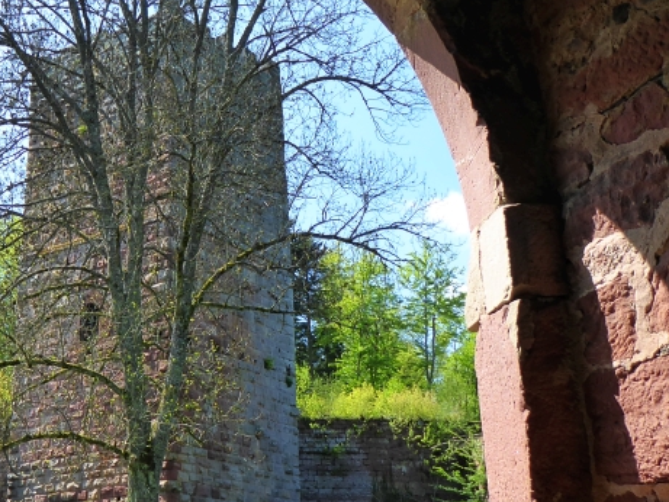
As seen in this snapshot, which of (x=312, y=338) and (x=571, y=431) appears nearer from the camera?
(x=571, y=431)

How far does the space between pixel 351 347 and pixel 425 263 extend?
1693 centimetres

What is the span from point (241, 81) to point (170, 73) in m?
0.92

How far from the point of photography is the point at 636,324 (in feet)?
9.60

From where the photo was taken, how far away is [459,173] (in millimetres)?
3481

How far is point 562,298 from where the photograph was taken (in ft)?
10.3

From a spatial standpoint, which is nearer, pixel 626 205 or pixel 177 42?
pixel 626 205

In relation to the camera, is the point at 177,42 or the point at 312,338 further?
the point at 312,338

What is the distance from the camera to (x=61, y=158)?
12931mm

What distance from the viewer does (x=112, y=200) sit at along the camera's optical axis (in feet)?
41.5

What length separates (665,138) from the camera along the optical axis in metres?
2.92

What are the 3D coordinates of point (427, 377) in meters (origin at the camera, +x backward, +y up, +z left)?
(-34.31, -4.24, -3.01)

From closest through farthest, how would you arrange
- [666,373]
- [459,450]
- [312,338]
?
[666,373], [459,450], [312,338]

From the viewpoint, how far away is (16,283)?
37.3 ft

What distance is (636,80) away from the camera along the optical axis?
9.99 feet

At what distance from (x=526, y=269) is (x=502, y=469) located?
61 cm

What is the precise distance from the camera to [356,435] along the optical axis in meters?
21.5

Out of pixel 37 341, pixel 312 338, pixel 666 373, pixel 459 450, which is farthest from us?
pixel 312 338

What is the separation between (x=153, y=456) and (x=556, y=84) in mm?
9433

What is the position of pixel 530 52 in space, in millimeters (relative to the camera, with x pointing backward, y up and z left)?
(-3450, 638, -622)

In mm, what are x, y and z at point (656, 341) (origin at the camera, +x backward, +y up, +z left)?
(-2850, -246, -847)

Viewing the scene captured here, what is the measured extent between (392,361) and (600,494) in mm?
31006

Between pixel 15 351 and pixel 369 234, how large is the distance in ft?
14.5
